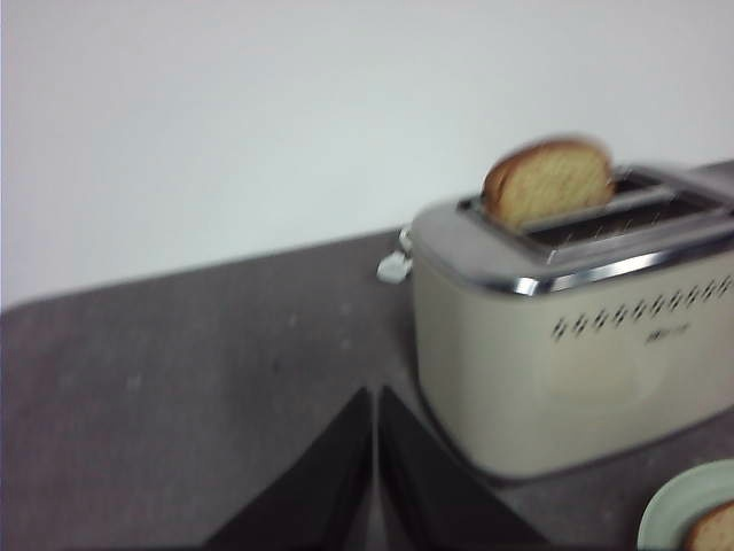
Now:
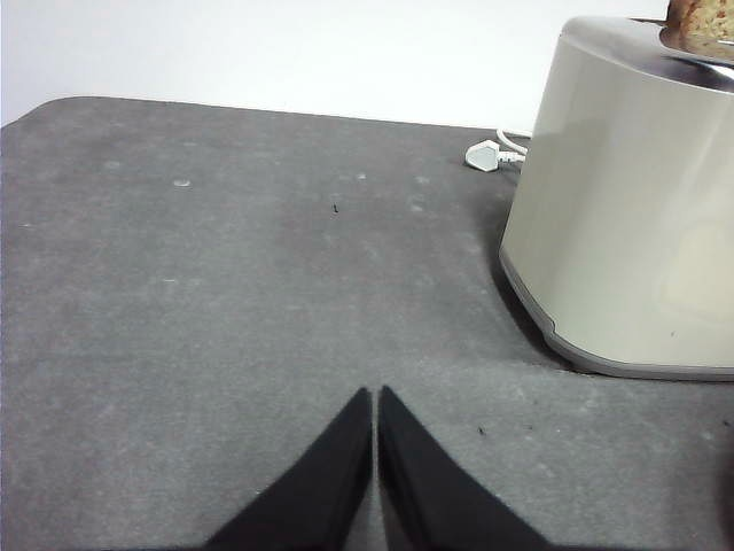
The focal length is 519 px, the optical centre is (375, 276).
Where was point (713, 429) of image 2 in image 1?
[613, 506]
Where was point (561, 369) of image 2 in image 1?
[488, 484]
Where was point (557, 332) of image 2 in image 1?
[477, 459]
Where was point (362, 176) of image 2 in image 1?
[293, 320]
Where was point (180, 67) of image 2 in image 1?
[105, 255]
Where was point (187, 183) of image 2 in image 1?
[138, 379]
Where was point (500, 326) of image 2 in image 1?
hidden
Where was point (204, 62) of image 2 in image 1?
[126, 245]
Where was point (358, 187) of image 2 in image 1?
[291, 335]
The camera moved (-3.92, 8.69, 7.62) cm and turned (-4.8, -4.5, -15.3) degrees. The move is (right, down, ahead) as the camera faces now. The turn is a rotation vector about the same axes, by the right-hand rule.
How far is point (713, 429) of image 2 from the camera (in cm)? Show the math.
Match in image 1: (613, 506)
Lens distortion: small
Corrected for the turn = (613, 506) rotated by (4.8, 4.5, 15.3) degrees = (589, 522)
Parallax in x = 589 − 713 = -124 px
Pixels from centre = 589 − 375 = 214 px
Depth = (focal length × move right − pixels from centre × move ahead) ÷ parallax = (519 × (-3.92) − 214 × 7.62) ÷ (-124) = (-2034.48 − 1630.68) ÷ (-124) = -3665.16 ÷ (-124) = 29.6 cm
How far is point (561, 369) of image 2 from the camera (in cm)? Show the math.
Match in image 1: (488, 484)
Lens distortion: small
Corrected for the turn = (488, 484) rotated by (4.8, 4.5, 15.3) degrees = (474, 465)
Parallax in y = 465 − 369 = 96 px
Pixels from centre = 465 − 276 = 189 px
Depth = (focal length × move down − pixels from centre × move ahead) ÷ parallax = (519 × 8.69 − 189 × 7.62) ÷ 96 = (4510.11 − 1440.18) ÷ 96 = 3069.93 ÷ 96 = 32.0 cm
